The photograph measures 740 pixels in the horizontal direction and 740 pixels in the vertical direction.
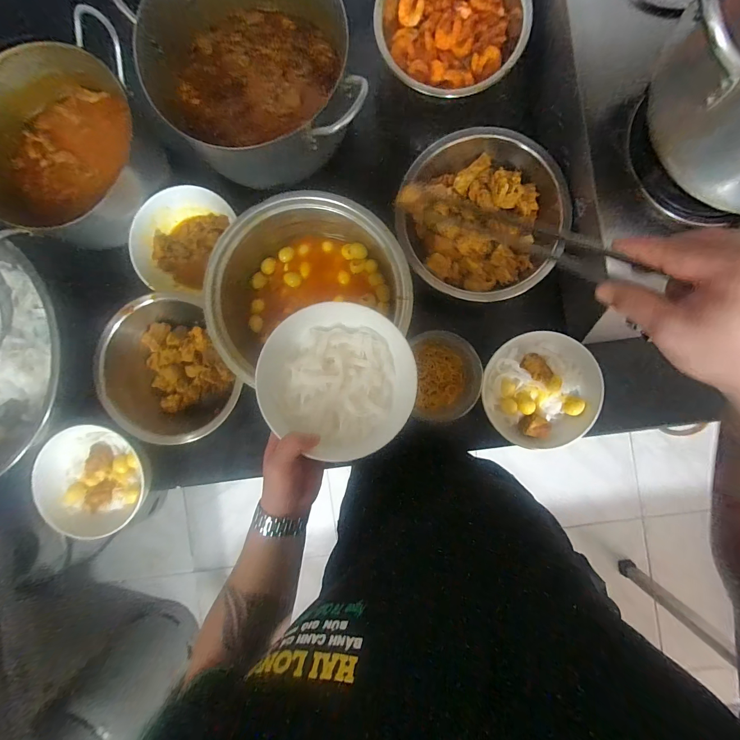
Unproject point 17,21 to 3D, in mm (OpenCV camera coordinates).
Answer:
(-588, -581, 548)

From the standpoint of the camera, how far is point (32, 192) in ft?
1.621

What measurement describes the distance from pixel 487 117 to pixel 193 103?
46.9cm

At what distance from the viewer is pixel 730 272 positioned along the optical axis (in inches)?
7.67

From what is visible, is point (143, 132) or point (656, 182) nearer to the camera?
point (656, 182)

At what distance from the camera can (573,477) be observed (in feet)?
4.479

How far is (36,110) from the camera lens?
51.9 centimetres

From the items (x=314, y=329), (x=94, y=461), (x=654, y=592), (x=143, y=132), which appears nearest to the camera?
(x=314, y=329)

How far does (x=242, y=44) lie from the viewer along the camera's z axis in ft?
1.663

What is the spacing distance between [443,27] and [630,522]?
1.649 meters

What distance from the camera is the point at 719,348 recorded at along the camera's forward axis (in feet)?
0.661

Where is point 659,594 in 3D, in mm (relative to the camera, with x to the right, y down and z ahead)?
(1073, 830, 1216)

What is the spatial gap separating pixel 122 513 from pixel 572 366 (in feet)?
2.415

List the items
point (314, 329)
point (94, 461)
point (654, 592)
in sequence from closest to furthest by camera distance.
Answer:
1. point (314, 329)
2. point (94, 461)
3. point (654, 592)

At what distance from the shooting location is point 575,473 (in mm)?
1363

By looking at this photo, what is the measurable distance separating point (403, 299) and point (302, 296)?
182mm

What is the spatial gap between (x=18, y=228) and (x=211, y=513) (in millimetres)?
1235

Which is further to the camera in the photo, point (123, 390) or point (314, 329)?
point (123, 390)

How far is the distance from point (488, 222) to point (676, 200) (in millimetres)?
220

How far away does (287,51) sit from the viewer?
503mm

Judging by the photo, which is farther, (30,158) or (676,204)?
(30,158)

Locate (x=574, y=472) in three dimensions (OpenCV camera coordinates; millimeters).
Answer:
(847, 425, 1364)

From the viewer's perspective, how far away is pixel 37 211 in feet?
1.632
